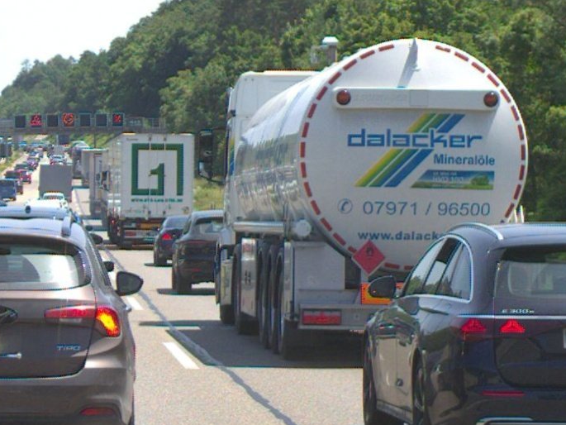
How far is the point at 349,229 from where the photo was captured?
2933cm

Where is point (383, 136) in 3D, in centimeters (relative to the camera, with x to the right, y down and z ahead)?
(102, -77, 2894)

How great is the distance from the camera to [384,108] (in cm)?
2895

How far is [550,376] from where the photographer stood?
51.4 ft

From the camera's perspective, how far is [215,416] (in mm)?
21100

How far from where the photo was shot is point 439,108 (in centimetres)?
2891

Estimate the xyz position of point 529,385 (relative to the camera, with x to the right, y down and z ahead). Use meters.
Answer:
(1.35, 0.94, 15.62)

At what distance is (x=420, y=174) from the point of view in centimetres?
2892

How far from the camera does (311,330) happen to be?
97.6 feet

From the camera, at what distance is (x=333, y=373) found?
1070 inches

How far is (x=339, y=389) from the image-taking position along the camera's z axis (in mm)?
24880

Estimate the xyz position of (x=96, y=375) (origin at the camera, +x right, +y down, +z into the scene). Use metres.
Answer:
(-1.06, 0.92, 16.03)
